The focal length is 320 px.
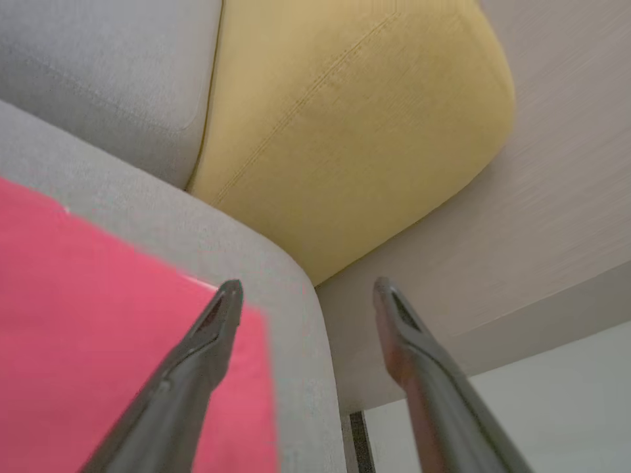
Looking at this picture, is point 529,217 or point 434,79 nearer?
point 434,79

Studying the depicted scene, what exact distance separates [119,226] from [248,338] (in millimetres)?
143

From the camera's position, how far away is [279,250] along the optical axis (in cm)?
43.6

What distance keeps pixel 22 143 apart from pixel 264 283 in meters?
0.240

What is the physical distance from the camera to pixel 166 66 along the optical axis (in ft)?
1.596

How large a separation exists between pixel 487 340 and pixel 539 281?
0.109 m

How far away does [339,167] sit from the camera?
41.4 cm

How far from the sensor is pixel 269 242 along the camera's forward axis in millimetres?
436

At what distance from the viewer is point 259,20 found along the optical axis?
0.560 meters

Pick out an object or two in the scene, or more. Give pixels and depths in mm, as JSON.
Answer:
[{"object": "pale wall panel", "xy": [572, 165], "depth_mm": 431}]

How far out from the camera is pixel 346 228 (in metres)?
0.496

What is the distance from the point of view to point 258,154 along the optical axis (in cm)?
41.3

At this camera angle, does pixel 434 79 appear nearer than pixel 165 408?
No

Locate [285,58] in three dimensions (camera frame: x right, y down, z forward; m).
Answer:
(-0.037, -0.215, 0.407)

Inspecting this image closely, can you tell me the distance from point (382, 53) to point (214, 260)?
26.9 cm

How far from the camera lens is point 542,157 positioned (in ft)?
1.508

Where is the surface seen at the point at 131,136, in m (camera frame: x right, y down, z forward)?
(-0.228, -0.123, 0.400)

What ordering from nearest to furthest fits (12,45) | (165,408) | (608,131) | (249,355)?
(165,408), (249,355), (12,45), (608,131)
